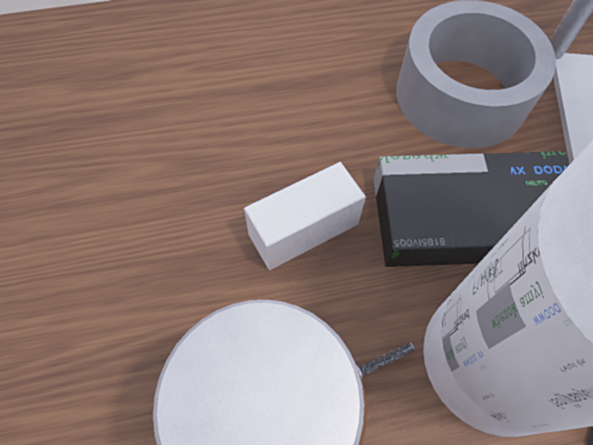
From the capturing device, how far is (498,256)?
0.650 ft

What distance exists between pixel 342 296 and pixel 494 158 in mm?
138

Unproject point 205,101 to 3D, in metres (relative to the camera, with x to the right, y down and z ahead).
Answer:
(-0.072, -0.096, 0.384)

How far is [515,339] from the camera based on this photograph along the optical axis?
18.2cm

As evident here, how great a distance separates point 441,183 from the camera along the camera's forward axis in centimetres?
31.7

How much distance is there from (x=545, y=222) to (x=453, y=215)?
0.150m

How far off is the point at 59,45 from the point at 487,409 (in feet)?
1.370

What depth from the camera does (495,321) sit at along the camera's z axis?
0.194 metres

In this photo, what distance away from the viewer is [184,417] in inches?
7.27

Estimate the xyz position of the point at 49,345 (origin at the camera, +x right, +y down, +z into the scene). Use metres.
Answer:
(-0.151, 0.075, 0.296)

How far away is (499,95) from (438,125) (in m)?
0.046

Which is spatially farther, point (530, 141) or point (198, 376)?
point (530, 141)

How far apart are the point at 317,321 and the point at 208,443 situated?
0.062 m

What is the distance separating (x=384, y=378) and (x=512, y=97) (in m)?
0.204

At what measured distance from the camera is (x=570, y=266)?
142 millimetres

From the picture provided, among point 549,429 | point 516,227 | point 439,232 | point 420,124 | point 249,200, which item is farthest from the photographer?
point 420,124

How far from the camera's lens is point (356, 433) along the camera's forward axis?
0.600 ft

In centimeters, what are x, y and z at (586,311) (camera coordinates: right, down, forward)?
(8.4, 2.6, 14.1)

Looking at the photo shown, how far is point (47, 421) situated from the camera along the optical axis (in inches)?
10.89

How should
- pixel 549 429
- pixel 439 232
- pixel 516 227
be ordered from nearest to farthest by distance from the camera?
pixel 516 227 < pixel 549 429 < pixel 439 232

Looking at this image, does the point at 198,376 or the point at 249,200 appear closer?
the point at 198,376

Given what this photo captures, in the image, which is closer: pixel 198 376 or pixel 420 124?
pixel 198 376

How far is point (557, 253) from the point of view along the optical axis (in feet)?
0.484
